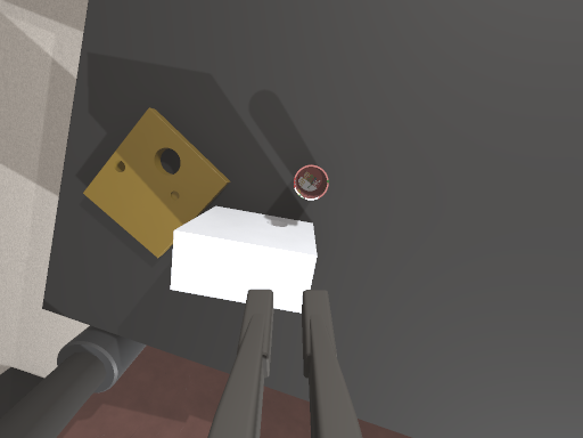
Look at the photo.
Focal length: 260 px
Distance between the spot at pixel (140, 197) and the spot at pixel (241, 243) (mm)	176
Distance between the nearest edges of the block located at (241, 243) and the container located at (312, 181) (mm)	37
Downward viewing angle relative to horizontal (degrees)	76
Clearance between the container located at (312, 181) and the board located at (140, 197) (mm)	81
